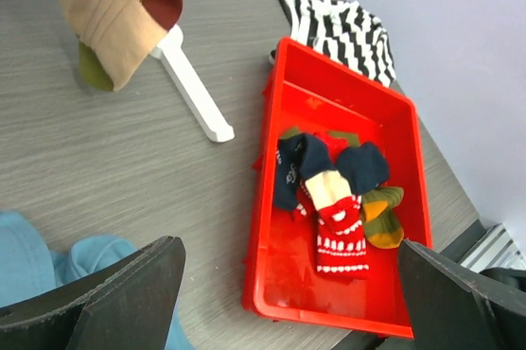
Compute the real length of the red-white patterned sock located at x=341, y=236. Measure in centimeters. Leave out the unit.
11.3
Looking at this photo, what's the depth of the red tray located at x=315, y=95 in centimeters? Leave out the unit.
68.6
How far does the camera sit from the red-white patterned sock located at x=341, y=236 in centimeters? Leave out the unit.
54.6
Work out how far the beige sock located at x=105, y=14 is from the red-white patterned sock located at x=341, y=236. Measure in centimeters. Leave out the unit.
39.6
